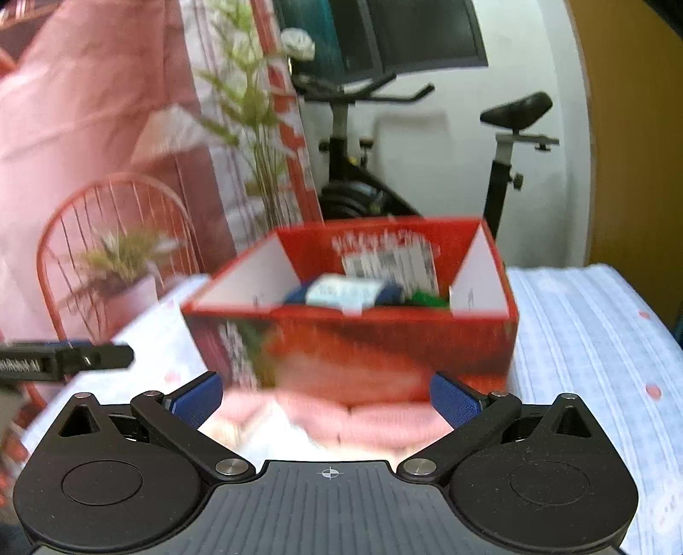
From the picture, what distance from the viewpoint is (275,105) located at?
865 mm

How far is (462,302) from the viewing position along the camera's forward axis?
1.118ft

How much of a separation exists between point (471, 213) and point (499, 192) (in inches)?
13.55

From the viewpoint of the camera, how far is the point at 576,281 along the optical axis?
1.369 feet

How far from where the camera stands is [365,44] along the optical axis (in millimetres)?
1124

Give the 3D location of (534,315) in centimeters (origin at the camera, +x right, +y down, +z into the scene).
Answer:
(28.1, 2.3, 36.8)

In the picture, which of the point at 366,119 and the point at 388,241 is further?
the point at 366,119

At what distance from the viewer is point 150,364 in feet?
1.438

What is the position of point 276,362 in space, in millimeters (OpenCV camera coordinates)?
(-46, 57, 282)

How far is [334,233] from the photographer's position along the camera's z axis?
442 millimetres

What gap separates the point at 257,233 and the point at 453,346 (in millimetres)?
797

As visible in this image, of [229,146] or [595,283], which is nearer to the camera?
[595,283]

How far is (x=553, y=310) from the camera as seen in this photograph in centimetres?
36.5

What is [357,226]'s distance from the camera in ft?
1.399

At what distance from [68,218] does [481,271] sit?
0.714m

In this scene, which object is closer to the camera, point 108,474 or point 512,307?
point 108,474

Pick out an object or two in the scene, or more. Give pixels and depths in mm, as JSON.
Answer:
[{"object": "pink cloth", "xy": [376, 421], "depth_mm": 253}, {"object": "whitish cloth", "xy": [273, 436], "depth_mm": 241}]

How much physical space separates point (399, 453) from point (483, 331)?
11.1cm
